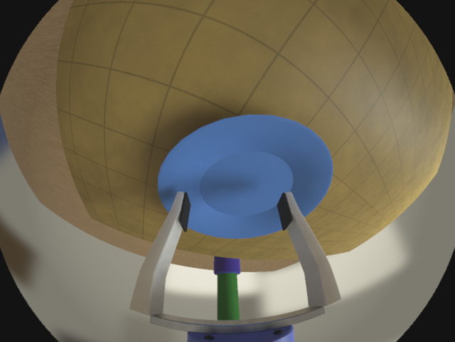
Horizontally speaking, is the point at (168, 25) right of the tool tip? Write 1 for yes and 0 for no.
0
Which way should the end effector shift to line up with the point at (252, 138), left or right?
right
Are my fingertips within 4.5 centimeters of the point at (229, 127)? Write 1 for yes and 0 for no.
0
